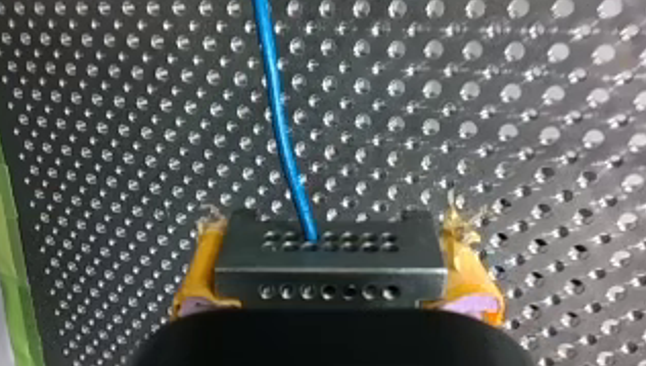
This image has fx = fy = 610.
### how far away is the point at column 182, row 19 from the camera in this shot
Approximately 37.2 centimetres.

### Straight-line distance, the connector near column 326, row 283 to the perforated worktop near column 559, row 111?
Approximately 22.0 centimetres.

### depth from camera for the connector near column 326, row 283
Approximately 11.3 centimetres.

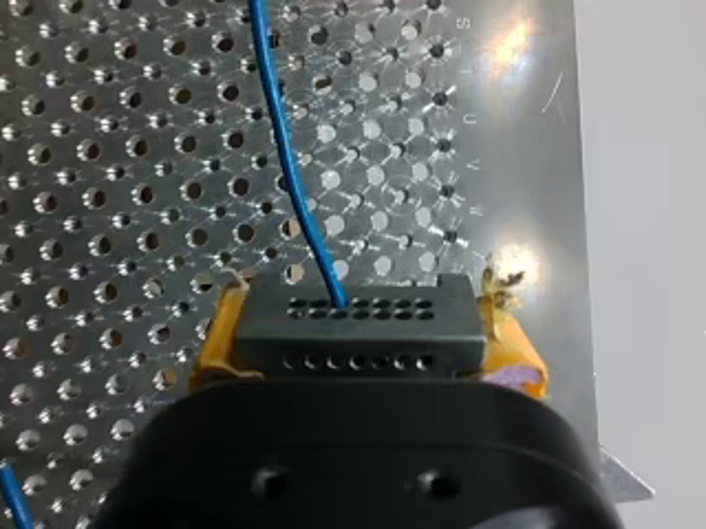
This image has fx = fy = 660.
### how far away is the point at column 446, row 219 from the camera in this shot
Approximately 29.9 centimetres.

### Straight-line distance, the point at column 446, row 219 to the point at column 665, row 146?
Approximately 11.3 centimetres.

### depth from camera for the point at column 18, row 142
Approximately 28.2 centimetres.

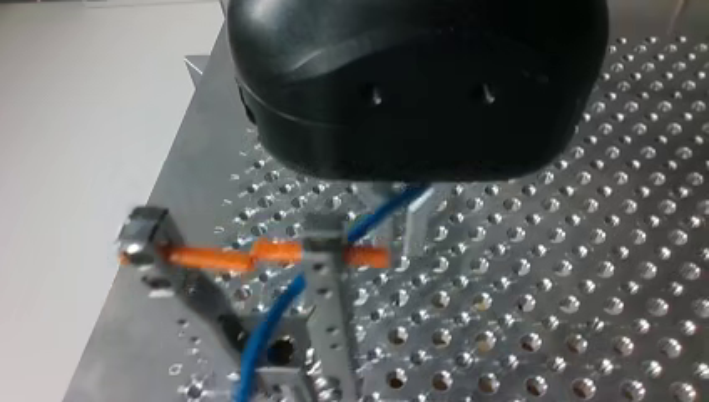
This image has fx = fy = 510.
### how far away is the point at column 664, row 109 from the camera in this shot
Approximately 32.4 centimetres.

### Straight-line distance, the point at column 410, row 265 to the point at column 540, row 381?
Approximately 8.2 centimetres.

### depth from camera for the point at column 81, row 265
Approximately 29.7 centimetres.

